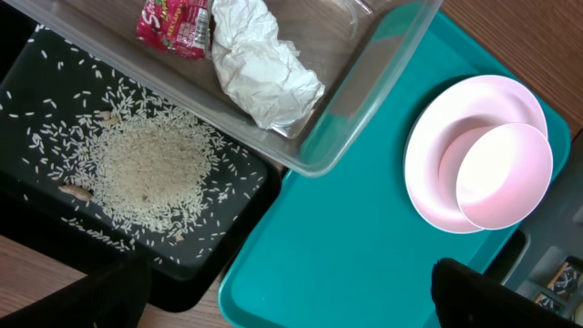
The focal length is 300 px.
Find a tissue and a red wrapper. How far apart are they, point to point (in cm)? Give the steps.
Tissue: at (276, 89), depth ~ 25.8 cm
Red wrapper: at (173, 24), depth ~ 25.8 cm
Gap across the image ~ 10.8 cm
Depth gap = 25.8 - 25.8 = 0.0 cm
Straight-line distance = sqrt(gap across the image**2 + depth gap**2) = sqrt(10.8**2 + 0.0**2) = 10.8 cm
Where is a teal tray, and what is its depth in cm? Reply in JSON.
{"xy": [342, 250], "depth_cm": 36.2}
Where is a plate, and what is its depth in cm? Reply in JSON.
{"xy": [486, 100], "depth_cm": 33.9}
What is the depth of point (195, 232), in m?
0.323
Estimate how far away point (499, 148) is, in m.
0.357
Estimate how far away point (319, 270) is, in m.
0.362
